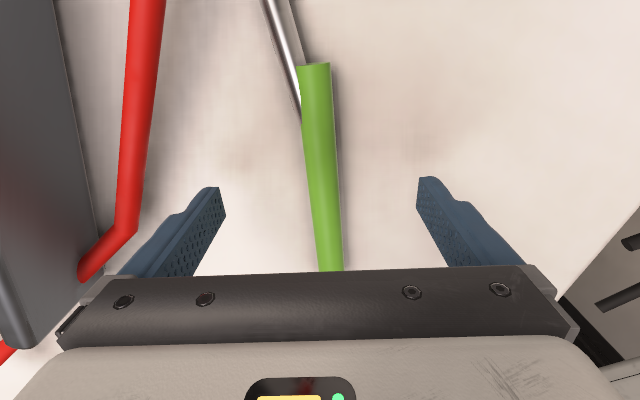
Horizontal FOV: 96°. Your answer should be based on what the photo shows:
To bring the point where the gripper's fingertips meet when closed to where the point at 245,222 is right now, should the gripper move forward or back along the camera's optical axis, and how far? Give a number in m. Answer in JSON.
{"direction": "forward", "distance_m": 0.046}

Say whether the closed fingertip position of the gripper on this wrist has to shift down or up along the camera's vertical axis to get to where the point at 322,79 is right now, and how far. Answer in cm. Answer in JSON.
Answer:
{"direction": "up", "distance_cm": 6.0}

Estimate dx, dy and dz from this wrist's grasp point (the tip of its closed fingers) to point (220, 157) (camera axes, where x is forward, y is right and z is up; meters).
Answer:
(0.022, -0.064, 0.026)

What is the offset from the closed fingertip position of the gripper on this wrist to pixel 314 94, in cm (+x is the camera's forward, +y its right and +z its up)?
(-1.6, -0.2, 5.3)

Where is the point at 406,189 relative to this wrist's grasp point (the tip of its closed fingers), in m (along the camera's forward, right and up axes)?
(0.032, 0.060, 0.006)

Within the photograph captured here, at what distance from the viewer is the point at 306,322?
0.207ft

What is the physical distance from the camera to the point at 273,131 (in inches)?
6.99

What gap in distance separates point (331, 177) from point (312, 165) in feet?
0.046

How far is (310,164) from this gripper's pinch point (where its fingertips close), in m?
0.020

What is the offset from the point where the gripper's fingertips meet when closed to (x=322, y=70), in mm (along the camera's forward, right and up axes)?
(-20, 2, 64)

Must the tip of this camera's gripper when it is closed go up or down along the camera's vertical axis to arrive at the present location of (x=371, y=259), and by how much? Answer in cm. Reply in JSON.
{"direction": "down", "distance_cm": 4.8}

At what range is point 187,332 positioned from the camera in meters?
0.063

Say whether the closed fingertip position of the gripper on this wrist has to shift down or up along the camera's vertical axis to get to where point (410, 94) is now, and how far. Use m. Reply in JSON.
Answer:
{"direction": "up", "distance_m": 0.060}

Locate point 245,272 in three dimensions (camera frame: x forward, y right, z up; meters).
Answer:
(0.233, -0.061, -0.059)

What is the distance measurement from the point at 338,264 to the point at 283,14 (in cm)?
15.4

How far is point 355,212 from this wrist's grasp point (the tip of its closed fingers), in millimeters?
50

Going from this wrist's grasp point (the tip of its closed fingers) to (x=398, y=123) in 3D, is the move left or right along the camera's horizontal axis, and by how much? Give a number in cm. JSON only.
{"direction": "right", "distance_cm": 4.8}

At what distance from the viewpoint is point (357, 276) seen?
0.245 ft

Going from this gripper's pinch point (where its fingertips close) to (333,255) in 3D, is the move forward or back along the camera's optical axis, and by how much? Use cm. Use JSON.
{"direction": "forward", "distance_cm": 3.5}
